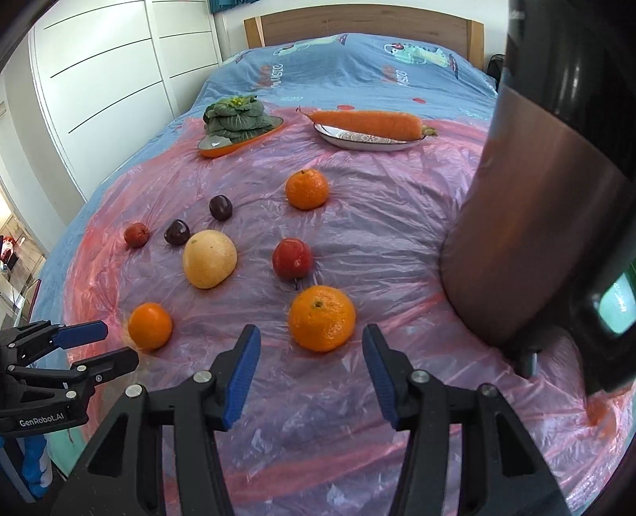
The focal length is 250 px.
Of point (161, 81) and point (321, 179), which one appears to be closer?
point (321, 179)

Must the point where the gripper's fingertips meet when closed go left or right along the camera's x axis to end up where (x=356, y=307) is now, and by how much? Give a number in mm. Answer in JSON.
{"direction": "right", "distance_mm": 31}

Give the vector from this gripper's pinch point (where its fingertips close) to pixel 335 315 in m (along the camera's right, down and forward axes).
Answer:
(0.014, -0.007, 0.018)

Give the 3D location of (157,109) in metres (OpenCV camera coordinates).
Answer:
(-0.797, -0.817, 0.890)

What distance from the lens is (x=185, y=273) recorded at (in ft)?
0.651

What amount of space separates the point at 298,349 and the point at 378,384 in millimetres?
79

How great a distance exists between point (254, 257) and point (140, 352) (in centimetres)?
13.6

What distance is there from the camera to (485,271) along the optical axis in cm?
12.9

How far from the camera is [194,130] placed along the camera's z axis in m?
0.466

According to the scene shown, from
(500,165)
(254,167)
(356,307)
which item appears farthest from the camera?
(254,167)

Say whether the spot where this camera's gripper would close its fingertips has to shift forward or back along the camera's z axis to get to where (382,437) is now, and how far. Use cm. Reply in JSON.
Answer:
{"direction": "back", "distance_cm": 2.0}

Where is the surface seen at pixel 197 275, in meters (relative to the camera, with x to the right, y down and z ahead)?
(-0.096, 0.008, 0.191)

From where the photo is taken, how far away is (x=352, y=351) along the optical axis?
0.149 meters

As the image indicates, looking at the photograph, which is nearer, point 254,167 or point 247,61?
point 254,167

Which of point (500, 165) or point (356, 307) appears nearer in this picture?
point (500, 165)

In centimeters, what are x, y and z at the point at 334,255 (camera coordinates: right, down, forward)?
(2.0, -1.0, 20.1)

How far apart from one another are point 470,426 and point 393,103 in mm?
661

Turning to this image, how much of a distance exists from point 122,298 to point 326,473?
0.241 m

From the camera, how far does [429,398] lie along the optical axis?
63 millimetres

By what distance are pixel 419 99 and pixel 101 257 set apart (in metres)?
0.819

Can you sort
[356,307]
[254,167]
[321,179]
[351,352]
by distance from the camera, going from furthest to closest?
[254,167] > [321,179] > [356,307] > [351,352]

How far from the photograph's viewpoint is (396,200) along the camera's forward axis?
22.8cm

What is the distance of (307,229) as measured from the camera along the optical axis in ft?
0.731

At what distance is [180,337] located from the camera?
17.1 centimetres

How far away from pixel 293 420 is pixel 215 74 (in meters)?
1.367

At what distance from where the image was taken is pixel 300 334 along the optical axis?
0.493ft

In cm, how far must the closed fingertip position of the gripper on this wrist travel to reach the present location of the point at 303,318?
2.1
